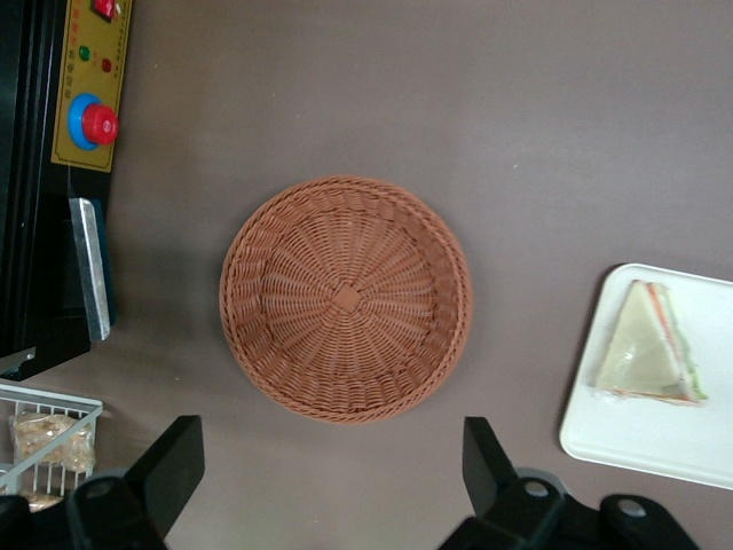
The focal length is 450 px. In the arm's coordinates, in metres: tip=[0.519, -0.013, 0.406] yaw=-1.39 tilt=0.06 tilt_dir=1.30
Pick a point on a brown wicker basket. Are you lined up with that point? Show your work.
Brown wicker basket: at (345, 297)
Where the gripper would land: (374, 278)
Error right in the image ≈ -0.037 m
Error up in the image ≈ -0.024 m
Image right, in the arm's axes = (cos(yaw), sin(yaw)) = (cos(-1.39), sin(-1.39)) = (0.180, -0.984)
Image up, in the arm's axes = (-sin(yaw), cos(yaw)) = (0.984, 0.180)
Move = error right × image right + error up × image up = -0.037 × (0.180, -0.984) + (-0.024) × (0.984, 0.180) = (-0.030, 0.032) m
Target = tip + move = (0.519, -0.013) + (-0.030, 0.032) = (0.489, 0.019) m
Distance to move = √((-0.030)² + 0.032²) = 0.044 m
Lined up (within 0.02 m)? 0.044 ≥ 0.02, so no
